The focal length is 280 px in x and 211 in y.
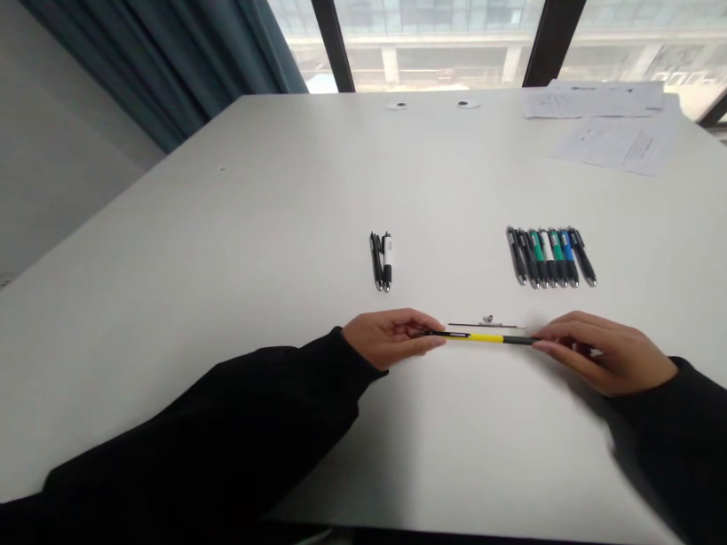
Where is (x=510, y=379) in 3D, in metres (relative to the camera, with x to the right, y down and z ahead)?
(0.156, 0.150, 0.263)

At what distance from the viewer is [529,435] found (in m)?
0.229

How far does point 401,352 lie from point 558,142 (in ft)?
2.294

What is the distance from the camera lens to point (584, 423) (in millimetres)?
221

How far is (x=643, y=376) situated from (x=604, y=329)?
0.054 meters

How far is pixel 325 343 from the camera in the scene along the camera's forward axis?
0.292m

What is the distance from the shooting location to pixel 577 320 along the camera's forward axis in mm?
224

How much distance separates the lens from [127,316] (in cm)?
40.3

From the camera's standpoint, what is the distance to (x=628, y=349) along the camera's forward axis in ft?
0.618

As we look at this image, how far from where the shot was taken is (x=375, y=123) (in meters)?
0.741

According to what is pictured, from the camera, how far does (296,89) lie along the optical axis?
1102mm

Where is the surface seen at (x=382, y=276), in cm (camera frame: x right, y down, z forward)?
(2.9, 0.7, 38.6)

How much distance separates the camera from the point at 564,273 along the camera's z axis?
32.8cm

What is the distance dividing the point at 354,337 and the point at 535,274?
0.859 ft

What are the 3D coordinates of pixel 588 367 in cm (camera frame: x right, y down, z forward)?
(20.0, 11.3, 20.9)
